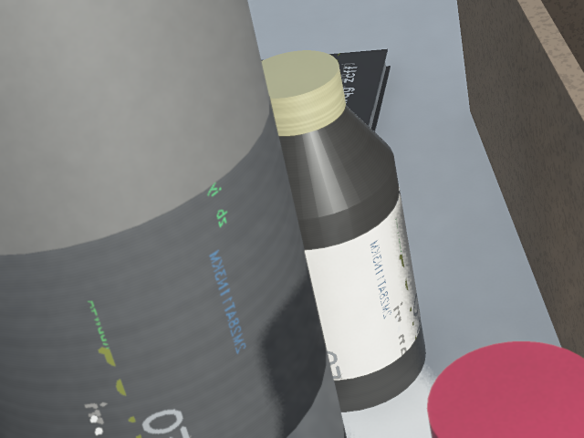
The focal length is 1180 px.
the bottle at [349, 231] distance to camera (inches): 14.2
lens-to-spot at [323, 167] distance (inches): 14.0
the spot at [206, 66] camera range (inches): 9.0
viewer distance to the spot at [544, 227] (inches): 15.5
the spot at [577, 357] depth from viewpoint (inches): 7.9
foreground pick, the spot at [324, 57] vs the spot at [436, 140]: spot at [324, 57]
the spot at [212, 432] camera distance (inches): 10.4
